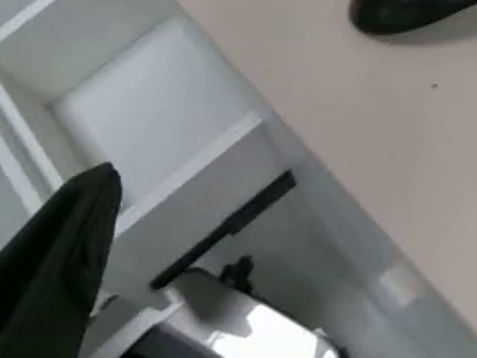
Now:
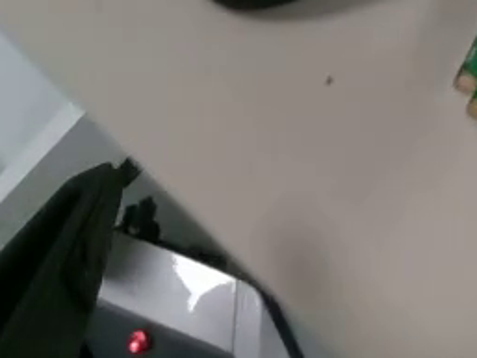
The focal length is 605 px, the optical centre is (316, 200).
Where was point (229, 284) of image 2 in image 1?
[310, 341]
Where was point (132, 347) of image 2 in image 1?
out of view
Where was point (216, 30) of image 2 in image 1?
[357, 49]
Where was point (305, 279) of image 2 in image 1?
[402, 217]
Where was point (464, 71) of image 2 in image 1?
out of view
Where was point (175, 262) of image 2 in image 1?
[263, 315]
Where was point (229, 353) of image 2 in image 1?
out of view
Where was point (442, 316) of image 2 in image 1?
out of view
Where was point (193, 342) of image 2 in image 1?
out of view
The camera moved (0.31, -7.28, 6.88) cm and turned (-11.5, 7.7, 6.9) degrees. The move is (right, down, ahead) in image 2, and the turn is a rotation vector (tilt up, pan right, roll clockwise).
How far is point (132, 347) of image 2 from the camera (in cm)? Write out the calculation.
Match in image 1: out of view, so can't triangulate
Depth ≈ 76.0 cm
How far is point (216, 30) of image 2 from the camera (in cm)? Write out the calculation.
Match in image 1: (357, 49)
Lens distortion: small
Without the rotation = (357, 49) rotated by (11.5, -7.7, -6.9) degrees = (248, -88)
Parallax in y = -88 - 30 = -118 px
Pixels from centre = -88 - 200 = -288 px
Depth = (focal length · move down - pixels from centre · move ahead) / parallax = (605 · (-7.28) - (-288) · 6.88) / (-118) = (-4404.4 - (-1981.44)) / (-118) = -2422.96 / (-118) = 20.5 cm
